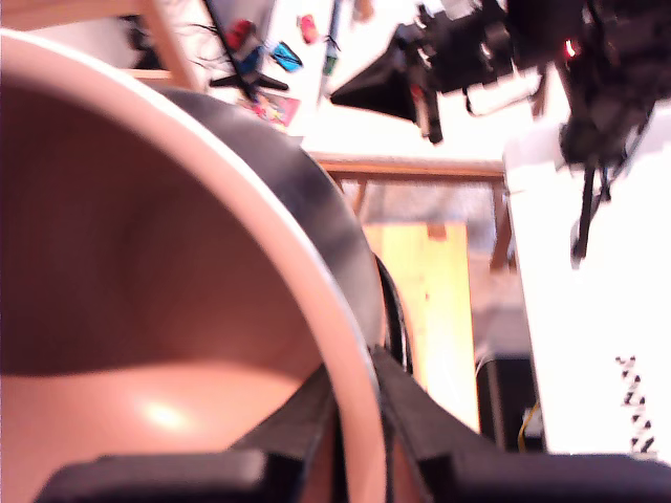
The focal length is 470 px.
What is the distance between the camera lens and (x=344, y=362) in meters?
0.094

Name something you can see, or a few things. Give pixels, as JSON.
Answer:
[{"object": "pot", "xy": [157, 314]}]

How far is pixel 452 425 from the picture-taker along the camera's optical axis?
8.7 cm

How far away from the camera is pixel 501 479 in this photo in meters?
0.053

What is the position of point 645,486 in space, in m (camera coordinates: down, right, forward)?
(0.026, 0.033, 0.052)

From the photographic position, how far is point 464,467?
55mm

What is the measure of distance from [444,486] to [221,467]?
0.027 metres

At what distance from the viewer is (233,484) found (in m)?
0.055

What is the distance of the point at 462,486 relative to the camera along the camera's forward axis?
5.3 centimetres

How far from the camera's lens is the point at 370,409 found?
97 mm

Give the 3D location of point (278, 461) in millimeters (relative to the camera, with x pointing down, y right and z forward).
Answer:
(29, -8, 64)

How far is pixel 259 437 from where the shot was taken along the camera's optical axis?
0.086m
